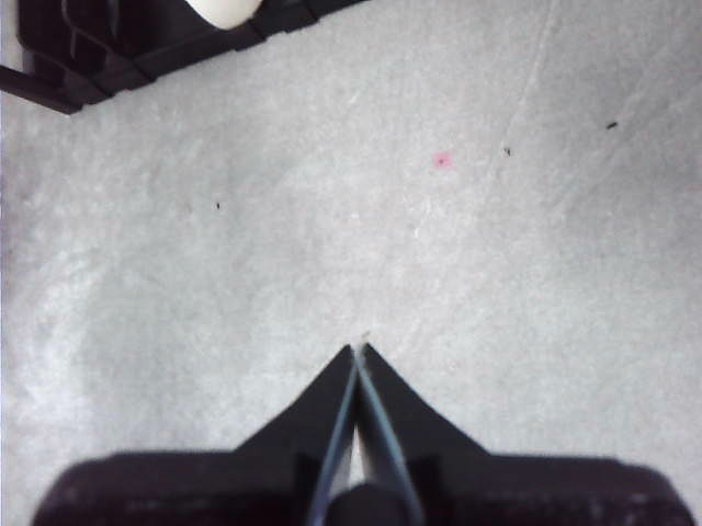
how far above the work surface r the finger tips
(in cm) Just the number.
15.7

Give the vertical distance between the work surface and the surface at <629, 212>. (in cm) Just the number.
0.0

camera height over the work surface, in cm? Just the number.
28.3

